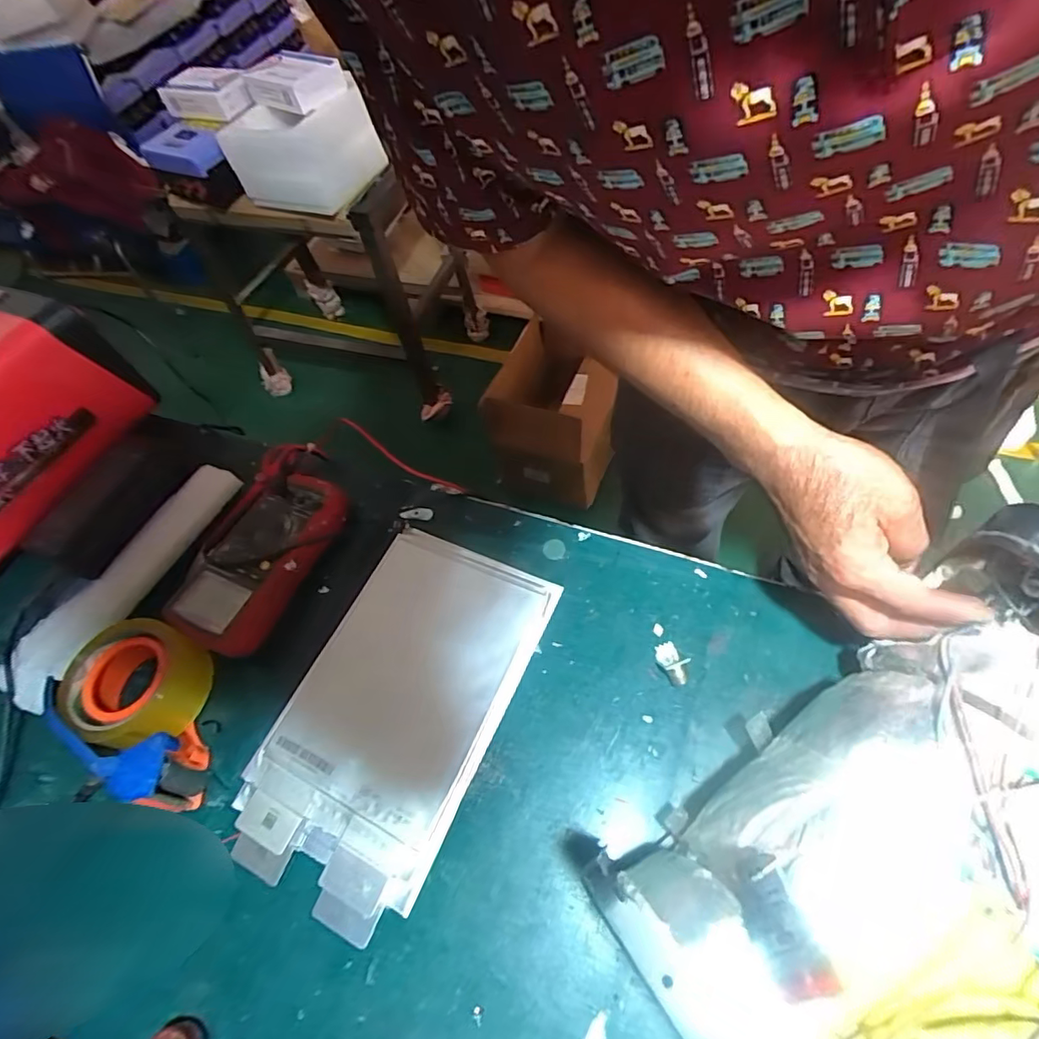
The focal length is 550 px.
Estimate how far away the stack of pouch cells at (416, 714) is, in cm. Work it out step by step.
Opposite edges: (487, 558), (315, 918)
Actual span ~ 31.1 cm
Apparent span = sqrt((487 - 315)**2 + (918 - 558)**2) = 399 px
Depth = focal length * actual span / apparent span = 550 * 31.1 / 399 = 42.9 cm
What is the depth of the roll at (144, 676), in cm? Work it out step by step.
Opposite edges: (58, 684), (213, 684)
Actual span ~ 12.3 cm
Apparent span = 213 - 58 = 155 px
Depth = focal length * actual span / apparent span = 550 * 12.3 / 155 = 43.6 cm
